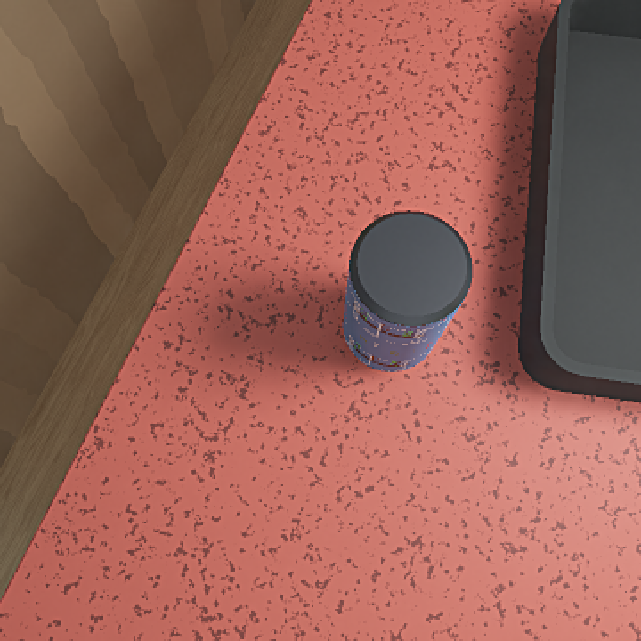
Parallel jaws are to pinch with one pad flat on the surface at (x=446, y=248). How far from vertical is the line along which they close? Approx. 0°.
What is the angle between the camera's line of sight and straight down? Approx. 17°.
